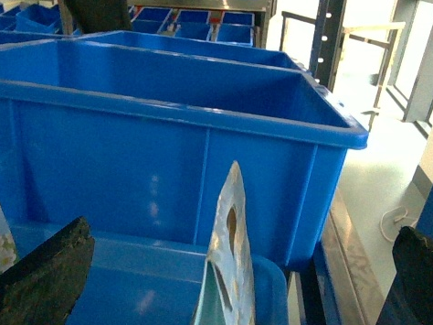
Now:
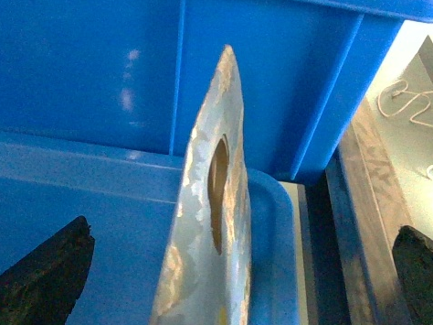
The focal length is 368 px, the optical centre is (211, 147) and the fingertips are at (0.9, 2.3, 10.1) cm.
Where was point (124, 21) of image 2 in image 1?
[168, 151]
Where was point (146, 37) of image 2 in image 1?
[181, 162]
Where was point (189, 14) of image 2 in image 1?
[211, 147]
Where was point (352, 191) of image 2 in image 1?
[331, 272]
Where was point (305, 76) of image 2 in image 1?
[287, 186]
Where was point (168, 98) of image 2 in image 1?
[194, 203]
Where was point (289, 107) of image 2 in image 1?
[278, 208]
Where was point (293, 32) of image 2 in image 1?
[277, 157]
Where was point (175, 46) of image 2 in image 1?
[201, 167]
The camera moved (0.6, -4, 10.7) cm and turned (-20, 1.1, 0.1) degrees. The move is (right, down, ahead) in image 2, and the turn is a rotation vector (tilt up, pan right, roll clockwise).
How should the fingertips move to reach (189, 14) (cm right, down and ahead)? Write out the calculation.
In image 1: (211, 147)
Lens distortion: small, but the parallax is too slight for a reliable depth
Depth by eye ~ 20.7 cm
Right of the camera = (x - centre x) * depth / focal length = (189 - 211) * 20.7 / 368 = -1.2 cm
Down from the camera = (y - centre y) * depth / focal length = (14 - 147) * 20.7 / 368 = -7.5 cm
Offset = (right, down, depth) - fingertips = (-1.2, -7.5, 20.7) - (0.9, 2.3, 10.1) = (-2.1, -9.8, 10.6) cm
Would closing now pinch that exact spot? no
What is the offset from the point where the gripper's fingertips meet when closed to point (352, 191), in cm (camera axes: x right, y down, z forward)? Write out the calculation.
In image 1: (331, 272)
Lens distortion: small
Corrected for the turn = (331, 272) rotated by (20, -1.1, -0.1) degrees = (317, 139)
Disparity in y = 139 - 191 = -52 px
Pixels from centre = 139 - 147 = -8 px
Depth = (focal length * move down - pixels from centre * move ahead) / disparity = (368 * (-4) - (-8) * 10.7) / (-52) = (-1472 - (-85.6)) / (-52) = -1386.4 / (-52) = 26.7 cm
Right of the camera = (x - centre x) * depth / focal length = (352 - 211) * 26.7 / 368 = 10.2 cm
Down from the camera = (y - centre y) * depth / focal length = (191 - 147) * 26.7 / 368 = 3.2 cm
Offset = (right, down, depth) - fingertips = (10.2, 3.2, 26.7) - (0.9, 2.3, 10.1) = (9.3, 0.9, 16.6) cm
Would closing now pinch that exact spot? no
